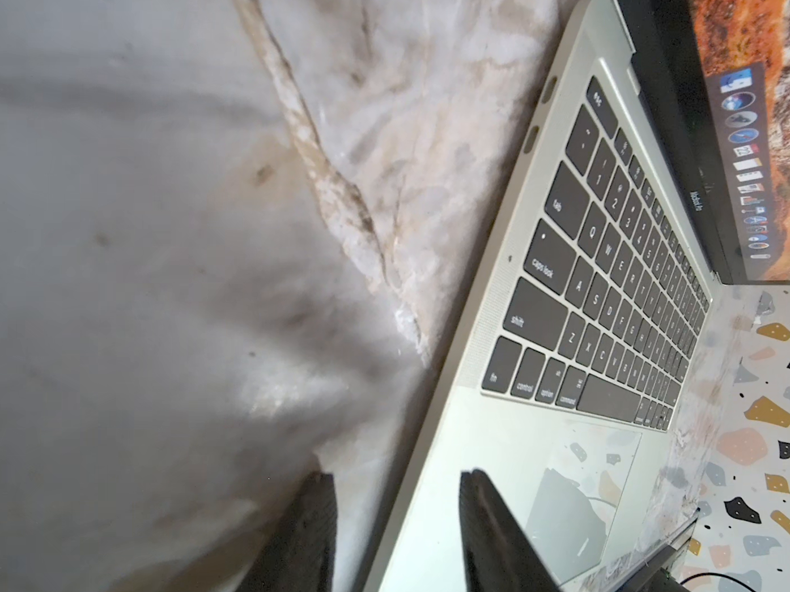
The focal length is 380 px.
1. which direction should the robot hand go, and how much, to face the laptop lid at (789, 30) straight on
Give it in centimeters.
right 12, up 10
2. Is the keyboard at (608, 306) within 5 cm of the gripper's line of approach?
No
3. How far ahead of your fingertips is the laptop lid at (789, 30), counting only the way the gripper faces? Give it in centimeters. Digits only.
7
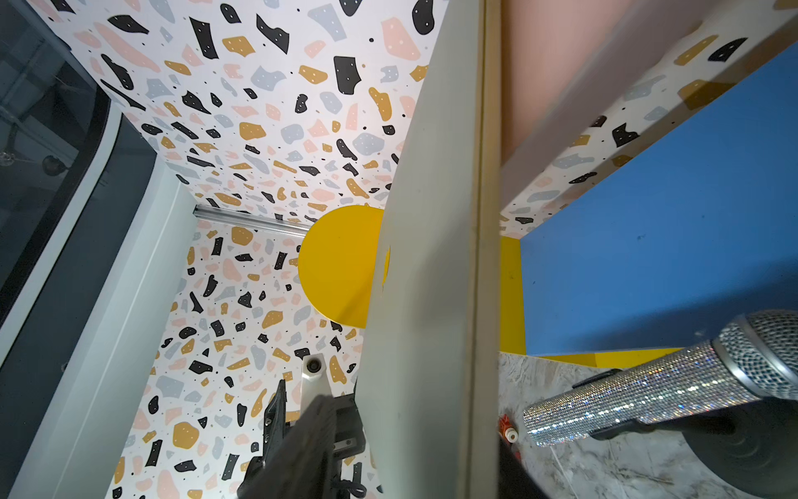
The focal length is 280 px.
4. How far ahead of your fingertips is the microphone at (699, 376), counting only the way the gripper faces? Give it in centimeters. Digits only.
8
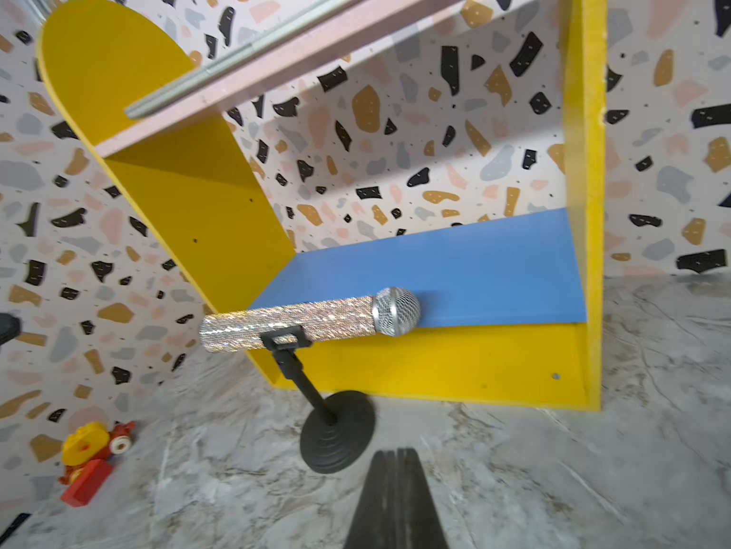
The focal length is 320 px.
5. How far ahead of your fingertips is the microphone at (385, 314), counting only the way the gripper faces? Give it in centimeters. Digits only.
22
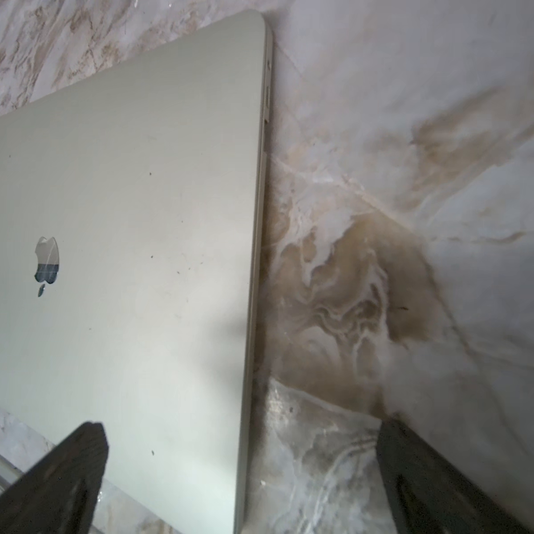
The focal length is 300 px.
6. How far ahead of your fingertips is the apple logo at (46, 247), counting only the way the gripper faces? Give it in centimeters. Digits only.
12
